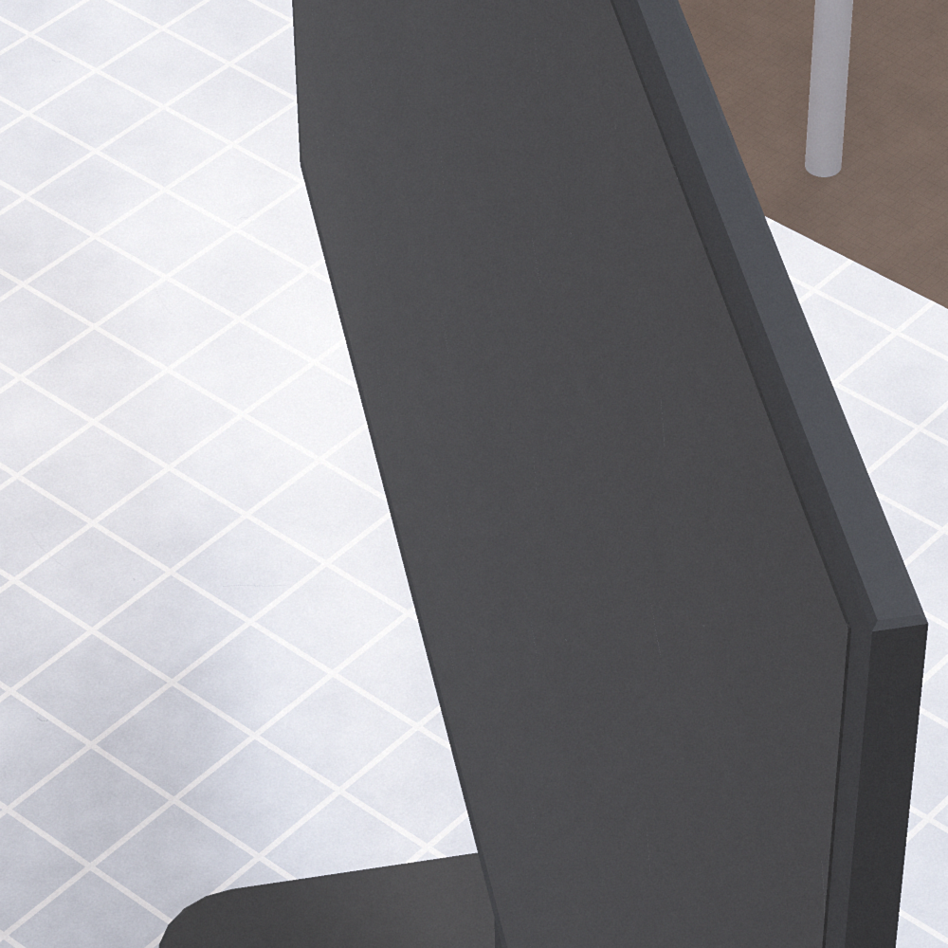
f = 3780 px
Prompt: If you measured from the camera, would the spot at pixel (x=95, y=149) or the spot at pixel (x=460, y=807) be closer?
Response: The spot at pixel (x=460, y=807).

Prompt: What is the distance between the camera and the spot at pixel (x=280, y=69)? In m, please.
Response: 1.46 metres.

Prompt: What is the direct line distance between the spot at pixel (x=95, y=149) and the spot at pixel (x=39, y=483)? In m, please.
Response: 0.19 metres.

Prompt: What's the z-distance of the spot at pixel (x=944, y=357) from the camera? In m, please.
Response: 1.33 metres.

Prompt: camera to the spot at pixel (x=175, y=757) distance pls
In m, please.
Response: 1.19 metres.

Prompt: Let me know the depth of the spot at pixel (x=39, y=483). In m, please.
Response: 1.29 metres.

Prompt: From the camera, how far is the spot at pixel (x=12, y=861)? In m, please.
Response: 1.16 metres.

